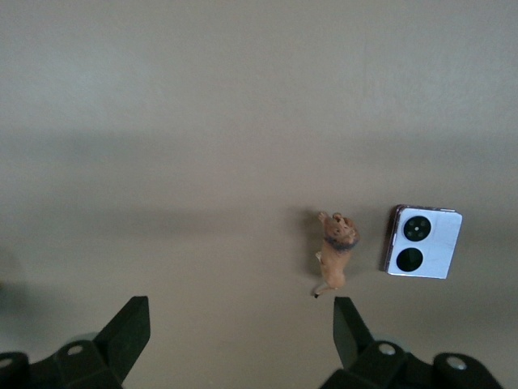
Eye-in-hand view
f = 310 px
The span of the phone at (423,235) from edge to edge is 7.5 centimeters.
